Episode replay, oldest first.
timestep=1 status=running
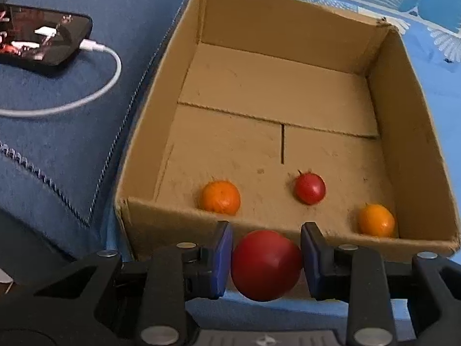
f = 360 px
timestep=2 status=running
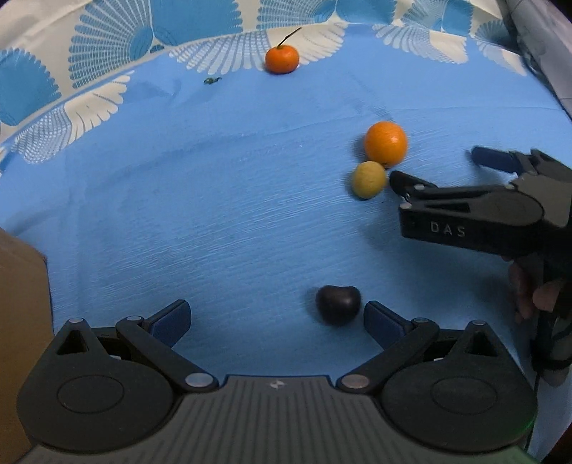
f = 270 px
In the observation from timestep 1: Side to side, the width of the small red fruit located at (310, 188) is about 3.5 cm.
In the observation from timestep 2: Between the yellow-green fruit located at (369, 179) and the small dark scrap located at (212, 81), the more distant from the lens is the small dark scrap.
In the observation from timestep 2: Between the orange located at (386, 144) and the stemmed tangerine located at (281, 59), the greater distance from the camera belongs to the stemmed tangerine.
